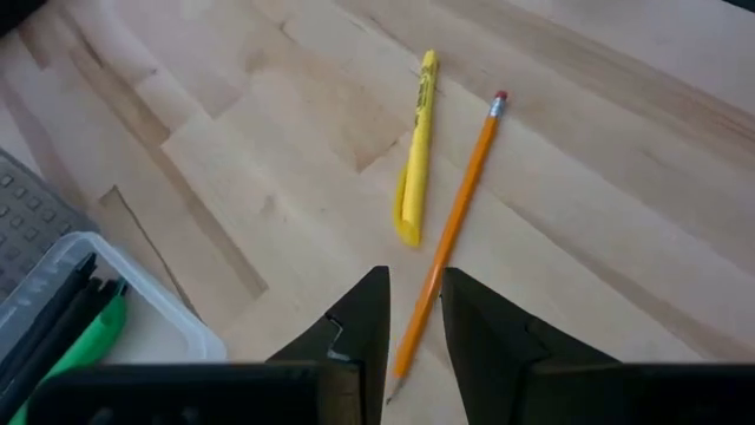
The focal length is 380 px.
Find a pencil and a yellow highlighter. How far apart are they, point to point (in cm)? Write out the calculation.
Pencil: at (431, 289), depth ≈ 21.3 cm
Yellow highlighter: at (413, 181), depth ≈ 23.2 cm
Difference across the image ≈ 6.3 cm
Depth difference = 23.2 − 21.3 = 1.9 cm
Total distance = √(difference across the image² + depth difference²) = √(6.3² + 1.9²) = 6.6 cm
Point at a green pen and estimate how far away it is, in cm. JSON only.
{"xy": [87, 352], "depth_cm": 22.2}
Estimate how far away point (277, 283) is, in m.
0.236
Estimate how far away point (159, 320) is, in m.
0.242
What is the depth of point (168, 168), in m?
0.286
